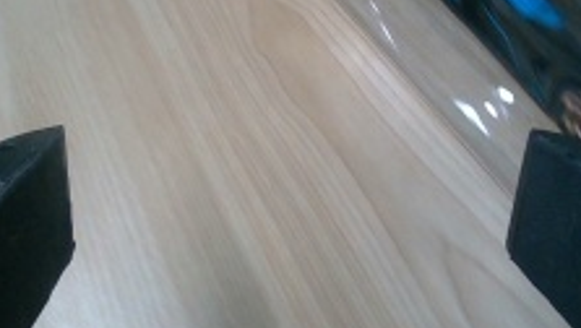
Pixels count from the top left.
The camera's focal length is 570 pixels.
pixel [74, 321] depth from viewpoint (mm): 155
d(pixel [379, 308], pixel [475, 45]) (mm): 103
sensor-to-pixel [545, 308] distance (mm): 150
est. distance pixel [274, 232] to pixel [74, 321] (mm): 62
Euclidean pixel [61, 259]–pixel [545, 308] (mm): 119
